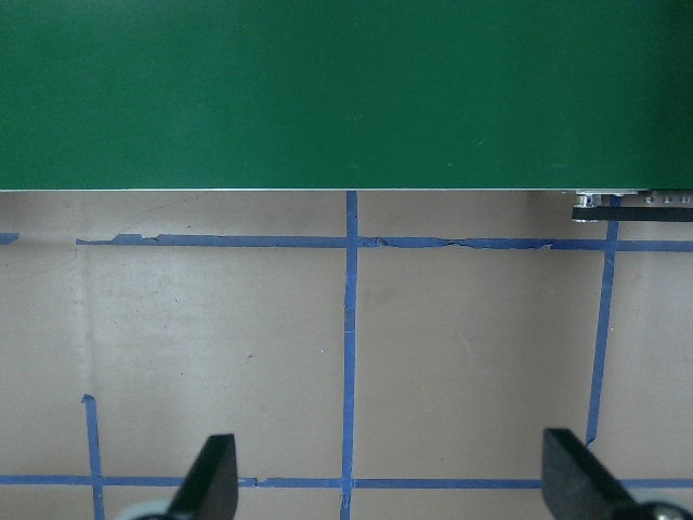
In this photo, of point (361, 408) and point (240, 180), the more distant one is point (361, 408).
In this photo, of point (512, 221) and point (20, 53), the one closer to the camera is point (20, 53).
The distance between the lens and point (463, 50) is 14.3 in.
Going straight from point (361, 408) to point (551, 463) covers 14.3 in.
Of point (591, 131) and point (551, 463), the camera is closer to point (551, 463).
